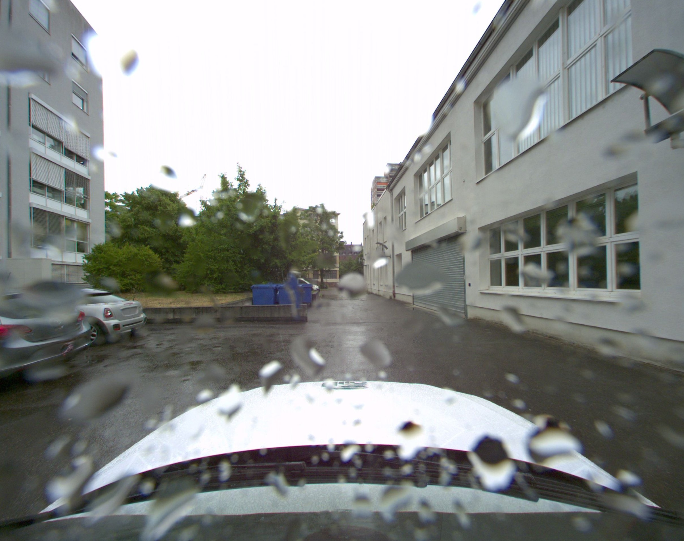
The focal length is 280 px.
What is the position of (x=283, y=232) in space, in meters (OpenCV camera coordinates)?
(-3.97, -2.50, 18.72)

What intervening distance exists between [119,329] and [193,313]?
235cm

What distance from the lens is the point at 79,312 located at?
4730mm

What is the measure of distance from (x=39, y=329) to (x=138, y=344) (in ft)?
9.96

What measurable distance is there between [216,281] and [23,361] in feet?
44.7

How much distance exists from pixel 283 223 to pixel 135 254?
31.0 feet

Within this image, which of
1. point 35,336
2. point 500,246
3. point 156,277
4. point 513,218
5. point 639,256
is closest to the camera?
point 35,336

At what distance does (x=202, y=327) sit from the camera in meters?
8.52

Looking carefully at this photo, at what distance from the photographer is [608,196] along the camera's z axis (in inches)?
214

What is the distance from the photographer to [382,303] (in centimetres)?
1762

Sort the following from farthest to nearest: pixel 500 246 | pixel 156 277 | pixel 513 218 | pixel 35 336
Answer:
pixel 156 277 → pixel 500 246 → pixel 513 218 → pixel 35 336

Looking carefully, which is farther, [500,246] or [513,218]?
[500,246]

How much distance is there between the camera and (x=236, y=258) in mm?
17202

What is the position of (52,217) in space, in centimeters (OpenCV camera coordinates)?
(-1816, -329, 1723)

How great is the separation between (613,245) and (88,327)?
9789 millimetres

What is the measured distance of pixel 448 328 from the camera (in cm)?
791

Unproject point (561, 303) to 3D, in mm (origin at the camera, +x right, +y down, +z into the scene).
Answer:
(4830, 726, 6087)

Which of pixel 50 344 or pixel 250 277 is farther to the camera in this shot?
pixel 250 277

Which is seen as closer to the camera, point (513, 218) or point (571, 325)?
point (571, 325)

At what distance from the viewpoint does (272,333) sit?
7904 mm

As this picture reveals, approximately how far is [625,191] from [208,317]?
11.0 meters

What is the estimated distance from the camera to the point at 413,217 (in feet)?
53.3

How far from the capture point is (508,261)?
10296 mm
